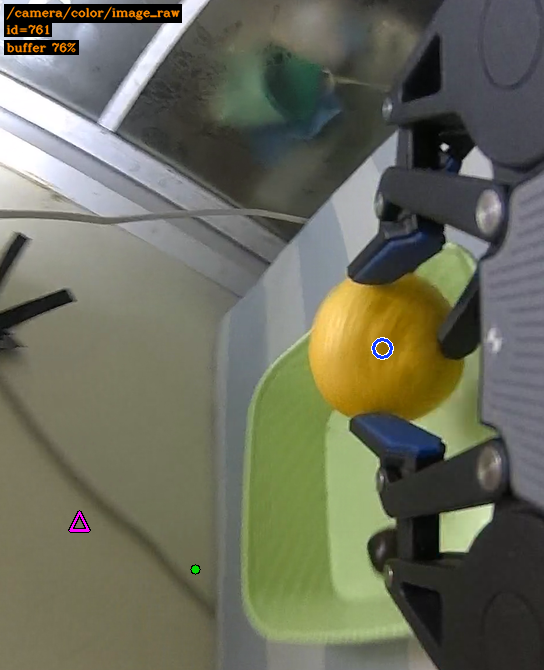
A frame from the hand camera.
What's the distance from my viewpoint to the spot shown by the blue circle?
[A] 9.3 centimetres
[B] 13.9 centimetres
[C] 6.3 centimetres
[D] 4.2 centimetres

B

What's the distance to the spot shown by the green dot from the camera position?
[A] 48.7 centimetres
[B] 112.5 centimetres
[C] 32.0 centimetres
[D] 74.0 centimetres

C

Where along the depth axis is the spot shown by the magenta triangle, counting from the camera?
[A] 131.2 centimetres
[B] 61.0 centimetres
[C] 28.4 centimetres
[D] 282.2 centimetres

C

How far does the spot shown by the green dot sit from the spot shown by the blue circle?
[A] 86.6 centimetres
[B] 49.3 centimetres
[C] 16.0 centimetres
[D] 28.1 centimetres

D

